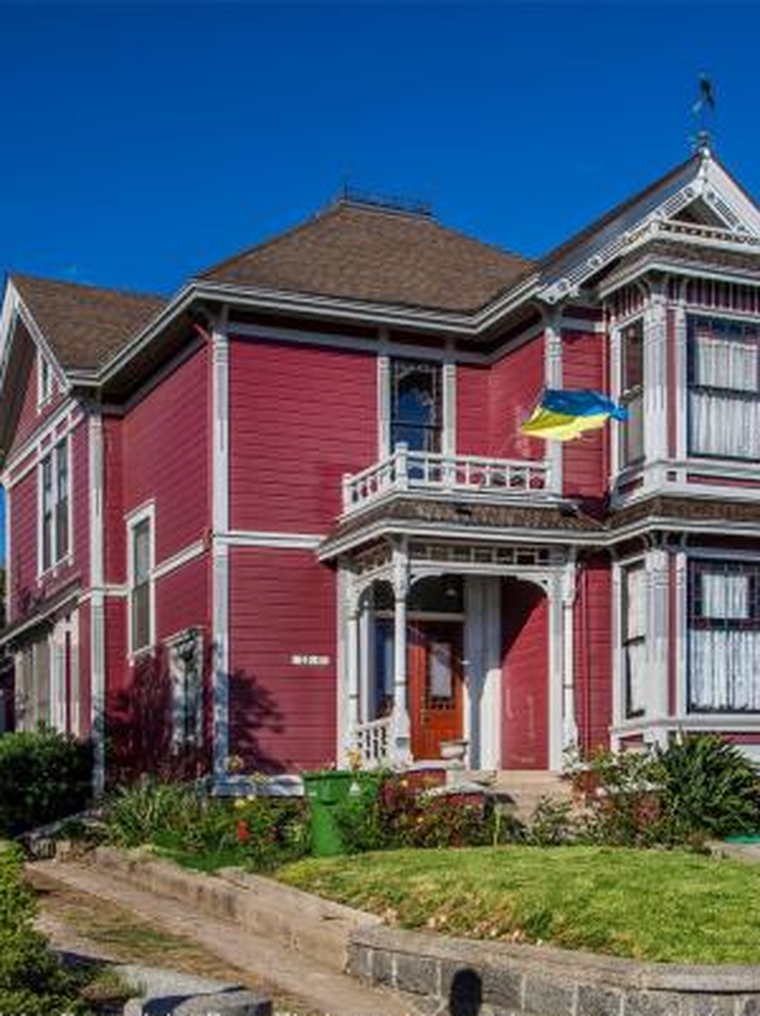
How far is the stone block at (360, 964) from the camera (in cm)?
1298.0
